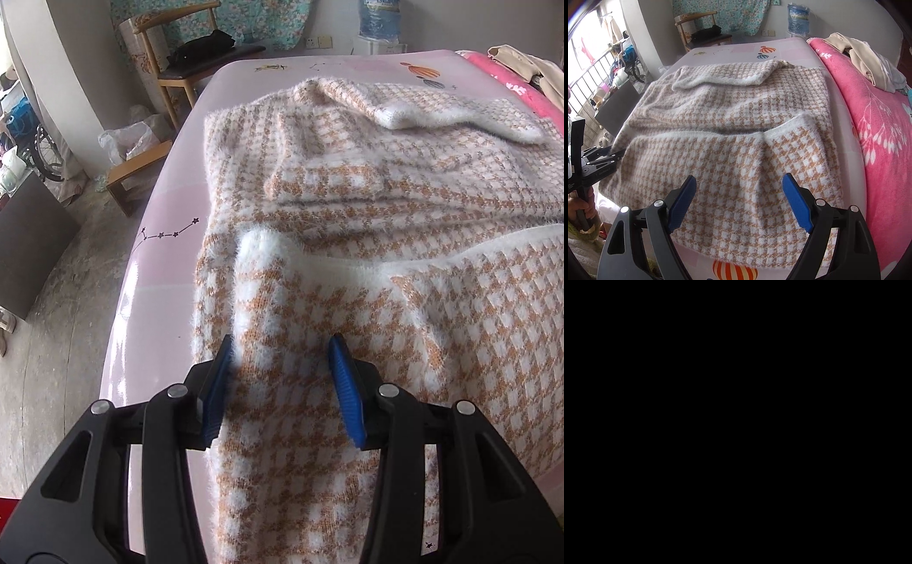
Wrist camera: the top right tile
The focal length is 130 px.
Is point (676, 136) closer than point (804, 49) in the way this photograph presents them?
Yes

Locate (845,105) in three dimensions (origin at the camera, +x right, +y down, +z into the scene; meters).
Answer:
(0.214, -0.073, 0.195)

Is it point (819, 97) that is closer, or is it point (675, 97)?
point (819, 97)

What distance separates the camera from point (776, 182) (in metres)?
0.15

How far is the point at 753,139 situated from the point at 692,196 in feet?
0.33

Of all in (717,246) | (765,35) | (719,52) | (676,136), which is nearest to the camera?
(717,246)

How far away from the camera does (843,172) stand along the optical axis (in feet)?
0.46

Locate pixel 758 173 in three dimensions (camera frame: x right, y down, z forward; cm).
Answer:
(2.2, 3.5, 14.5)

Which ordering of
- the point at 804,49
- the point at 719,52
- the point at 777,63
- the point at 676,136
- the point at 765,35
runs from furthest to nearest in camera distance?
1. the point at 765,35
2. the point at 719,52
3. the point at 804,49
4. the point at 777,63
5. the point at 676,136

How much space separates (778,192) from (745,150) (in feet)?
0.21

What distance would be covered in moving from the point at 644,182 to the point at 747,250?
0.17 metres

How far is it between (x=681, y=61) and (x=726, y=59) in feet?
0.78

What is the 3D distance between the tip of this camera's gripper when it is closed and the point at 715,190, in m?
0.04

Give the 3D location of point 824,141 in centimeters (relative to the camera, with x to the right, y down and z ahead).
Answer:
(11.5, -0.2, 15.1)

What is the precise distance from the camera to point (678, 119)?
201 millimetres

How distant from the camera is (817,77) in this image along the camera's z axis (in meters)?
0.22

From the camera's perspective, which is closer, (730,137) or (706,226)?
(706,226)

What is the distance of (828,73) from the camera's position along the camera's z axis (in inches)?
9.90

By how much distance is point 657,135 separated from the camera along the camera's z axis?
0.649 feet

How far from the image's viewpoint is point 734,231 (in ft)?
0.42

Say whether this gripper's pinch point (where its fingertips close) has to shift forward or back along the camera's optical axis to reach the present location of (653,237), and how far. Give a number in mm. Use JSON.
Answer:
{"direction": "back", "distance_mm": 88}

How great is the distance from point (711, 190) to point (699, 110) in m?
0.12

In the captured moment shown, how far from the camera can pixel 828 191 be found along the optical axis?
0.11m

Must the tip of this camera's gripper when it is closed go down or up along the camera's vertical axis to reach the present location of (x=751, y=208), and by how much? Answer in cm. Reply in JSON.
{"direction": "down", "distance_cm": 3.6}

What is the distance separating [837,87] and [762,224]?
0.32m

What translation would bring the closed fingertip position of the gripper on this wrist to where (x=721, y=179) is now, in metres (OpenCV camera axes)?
(-0.022, 0.007, 0.024)

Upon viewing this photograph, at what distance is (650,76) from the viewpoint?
1334 mm
